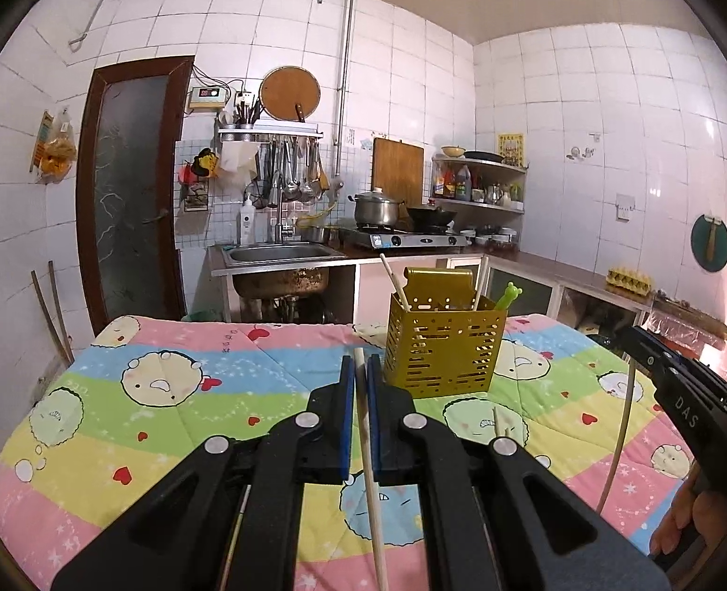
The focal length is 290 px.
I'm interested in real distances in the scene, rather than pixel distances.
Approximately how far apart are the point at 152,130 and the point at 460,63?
2479 mm

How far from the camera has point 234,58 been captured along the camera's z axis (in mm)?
1110

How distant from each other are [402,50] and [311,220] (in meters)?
1.528

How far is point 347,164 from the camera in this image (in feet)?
5.564

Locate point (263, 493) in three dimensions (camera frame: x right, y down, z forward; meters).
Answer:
(-0.020, 0.041, 0.047)

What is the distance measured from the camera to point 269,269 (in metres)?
1.057

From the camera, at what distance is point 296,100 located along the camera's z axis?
138.2 centimetres

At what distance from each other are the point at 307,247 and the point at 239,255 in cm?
36.4

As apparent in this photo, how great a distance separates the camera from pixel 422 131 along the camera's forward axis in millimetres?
1909

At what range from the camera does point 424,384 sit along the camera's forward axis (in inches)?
14.80

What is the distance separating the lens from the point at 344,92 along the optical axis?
149.9cm

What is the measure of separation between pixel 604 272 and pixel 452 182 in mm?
1325

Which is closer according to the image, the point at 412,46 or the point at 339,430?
the point at 339,430

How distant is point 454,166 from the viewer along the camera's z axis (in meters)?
2.008

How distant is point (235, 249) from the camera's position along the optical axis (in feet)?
4.298

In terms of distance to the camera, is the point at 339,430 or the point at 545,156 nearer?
the point at 339,430

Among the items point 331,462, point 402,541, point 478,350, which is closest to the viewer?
point 331,462

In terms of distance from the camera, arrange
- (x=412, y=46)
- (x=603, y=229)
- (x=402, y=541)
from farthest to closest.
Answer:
1. (x=412, y=46)
2. (x=603, y=229)
3. (x=402, y=541)

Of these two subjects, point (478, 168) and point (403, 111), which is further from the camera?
point (478, 168)

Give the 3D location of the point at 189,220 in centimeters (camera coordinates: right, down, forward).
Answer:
(-93.7, -40.1, 132.5)

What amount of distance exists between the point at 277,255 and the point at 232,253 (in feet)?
0.725

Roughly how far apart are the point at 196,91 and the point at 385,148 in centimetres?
126.0

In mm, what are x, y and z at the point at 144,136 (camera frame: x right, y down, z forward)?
(-1161, -848, 1040)
